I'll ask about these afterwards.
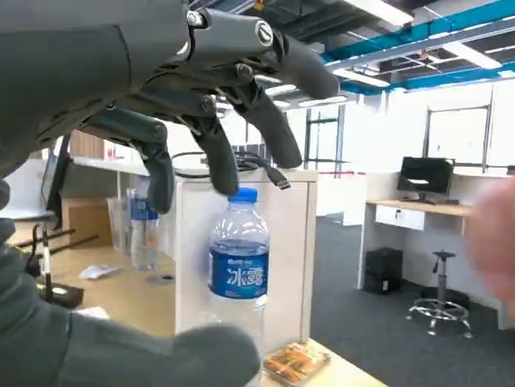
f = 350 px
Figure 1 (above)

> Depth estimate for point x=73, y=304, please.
56.3 centimeters
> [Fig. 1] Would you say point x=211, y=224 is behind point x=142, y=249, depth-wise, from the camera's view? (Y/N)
N
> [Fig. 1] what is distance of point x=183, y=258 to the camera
38.9 centimeters
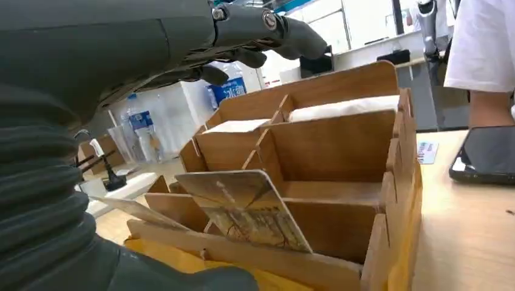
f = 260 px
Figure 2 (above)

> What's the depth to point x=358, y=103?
21.8 centimeters
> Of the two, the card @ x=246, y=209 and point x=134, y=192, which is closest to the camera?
the card @ x=246, y=209
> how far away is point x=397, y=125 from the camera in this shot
16.3 centimeters
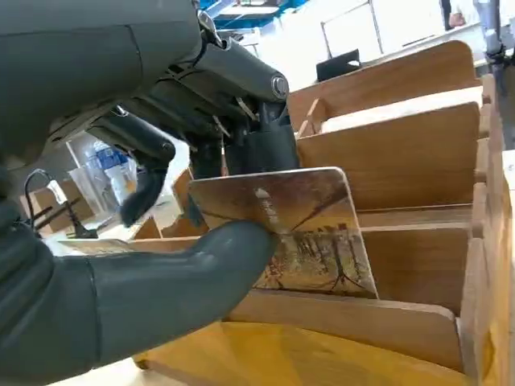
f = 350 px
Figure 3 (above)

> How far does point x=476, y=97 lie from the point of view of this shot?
18.8 centimeters
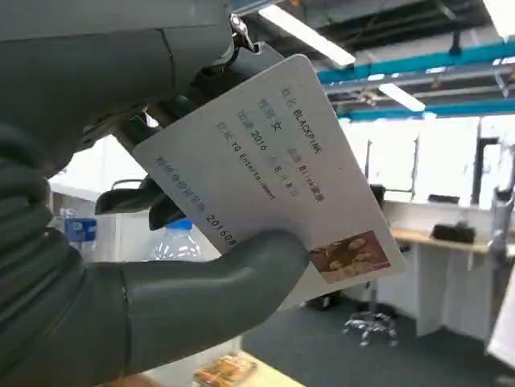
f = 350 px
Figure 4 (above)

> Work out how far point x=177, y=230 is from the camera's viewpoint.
42.0 centimeters
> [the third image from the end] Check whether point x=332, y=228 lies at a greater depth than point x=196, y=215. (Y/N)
N
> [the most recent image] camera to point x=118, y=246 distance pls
43.3 centimeters
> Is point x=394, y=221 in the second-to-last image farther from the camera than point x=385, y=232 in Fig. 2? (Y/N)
Y
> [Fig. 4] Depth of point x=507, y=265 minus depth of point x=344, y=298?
-146.8 centimeters
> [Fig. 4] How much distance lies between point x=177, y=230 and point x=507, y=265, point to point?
183.1 centimeters
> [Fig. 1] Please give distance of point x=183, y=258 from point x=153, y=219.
45.4 centimeters
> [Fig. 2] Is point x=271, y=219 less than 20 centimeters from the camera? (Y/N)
Y
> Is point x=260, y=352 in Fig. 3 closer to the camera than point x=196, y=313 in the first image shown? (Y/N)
Y
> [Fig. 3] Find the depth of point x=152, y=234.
24.7 centimeters
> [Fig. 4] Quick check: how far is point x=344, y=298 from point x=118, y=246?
296.5 centimeters
